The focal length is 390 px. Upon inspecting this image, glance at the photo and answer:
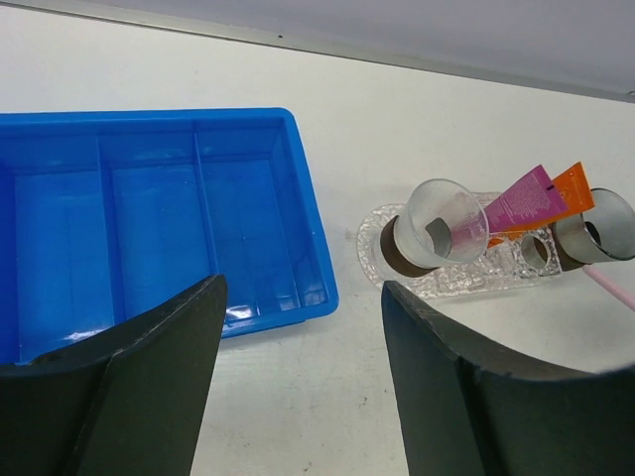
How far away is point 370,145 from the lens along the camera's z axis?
1.617 ft

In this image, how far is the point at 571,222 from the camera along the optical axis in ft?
1.340

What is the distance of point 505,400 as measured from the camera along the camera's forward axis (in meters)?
0.052

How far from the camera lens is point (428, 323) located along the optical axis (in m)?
0.097

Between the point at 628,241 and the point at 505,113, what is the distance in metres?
0.261

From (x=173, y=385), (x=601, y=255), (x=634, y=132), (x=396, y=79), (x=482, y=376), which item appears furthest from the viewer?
(x=634, y=132)

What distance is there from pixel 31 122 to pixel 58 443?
1.055ft

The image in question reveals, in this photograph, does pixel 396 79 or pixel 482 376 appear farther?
pixel 396 79

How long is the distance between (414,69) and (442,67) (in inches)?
2.35

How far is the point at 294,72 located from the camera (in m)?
0.496

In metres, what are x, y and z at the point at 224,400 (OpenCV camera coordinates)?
(-0.082, 0.143, 0.352)

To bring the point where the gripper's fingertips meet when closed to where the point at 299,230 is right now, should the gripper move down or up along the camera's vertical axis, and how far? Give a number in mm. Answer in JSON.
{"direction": "up", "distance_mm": 28}

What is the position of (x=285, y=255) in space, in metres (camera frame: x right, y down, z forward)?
(-0.031, 0.013, 0.409)

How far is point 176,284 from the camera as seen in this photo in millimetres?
368

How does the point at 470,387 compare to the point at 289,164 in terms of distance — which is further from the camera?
the point at 289,164

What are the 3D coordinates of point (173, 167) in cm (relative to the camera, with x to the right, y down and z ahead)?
(-14.6, -7.7, 40.0)

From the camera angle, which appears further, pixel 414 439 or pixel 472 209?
pixel 472 209

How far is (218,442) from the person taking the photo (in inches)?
13.39

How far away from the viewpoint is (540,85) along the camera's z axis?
65.5 cm

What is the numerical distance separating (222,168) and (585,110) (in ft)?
2.017

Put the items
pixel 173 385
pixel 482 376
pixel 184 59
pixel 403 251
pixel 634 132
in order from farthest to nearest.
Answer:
pixel 634 132 → pixel 184 59 → pixel 403 251 → pixel 173 385 → pixel 482 376

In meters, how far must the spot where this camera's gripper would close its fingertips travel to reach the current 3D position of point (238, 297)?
0.246

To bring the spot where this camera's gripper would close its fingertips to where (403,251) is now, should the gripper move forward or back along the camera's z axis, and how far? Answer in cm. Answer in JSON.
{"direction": "forward", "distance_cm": 21.6}

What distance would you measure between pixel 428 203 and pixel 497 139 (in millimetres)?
260

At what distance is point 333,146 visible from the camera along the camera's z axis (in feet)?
1.562

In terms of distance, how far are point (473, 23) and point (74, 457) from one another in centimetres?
63.8

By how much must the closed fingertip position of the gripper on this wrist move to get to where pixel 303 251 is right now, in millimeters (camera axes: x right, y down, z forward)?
(-7, -9, 216)
